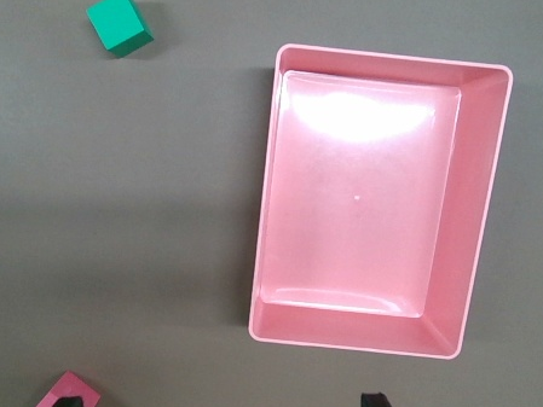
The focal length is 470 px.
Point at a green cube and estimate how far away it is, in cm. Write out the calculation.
Pixel: (121, 27)
Opposite edges: (99, 35), (139, 13)
Span in pixels = √((139 - 99)² + (35 - 13)²) = 46 px
Real span ≈ 5.2 cm
Depth = focal length · real span / span in pixels = 470 · 5.2 / 46 = 53.1 cm
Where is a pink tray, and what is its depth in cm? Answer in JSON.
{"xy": [385, 141], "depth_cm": 58.3}
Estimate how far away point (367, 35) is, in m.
0.560
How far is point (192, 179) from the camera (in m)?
0.600
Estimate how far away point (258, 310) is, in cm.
57.8
